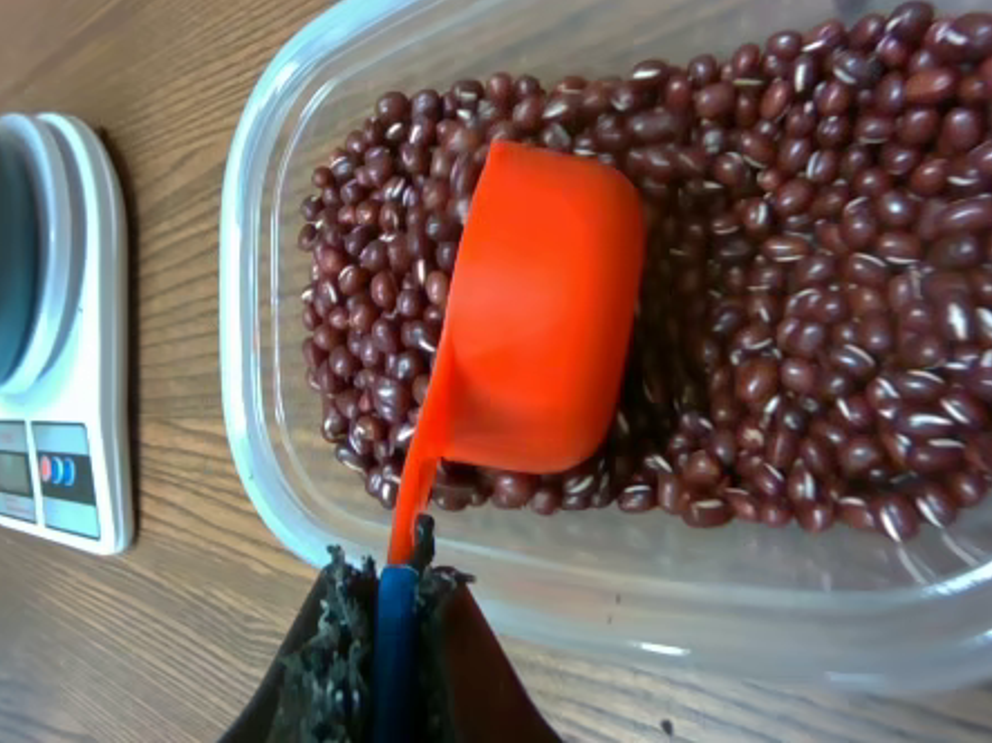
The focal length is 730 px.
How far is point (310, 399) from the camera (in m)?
0.17
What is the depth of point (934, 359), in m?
0.11
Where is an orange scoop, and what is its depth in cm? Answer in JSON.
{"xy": [525, 377], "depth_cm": 11.8}
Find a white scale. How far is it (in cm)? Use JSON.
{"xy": [52, 428], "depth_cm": 35.7}
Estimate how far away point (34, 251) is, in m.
0.32
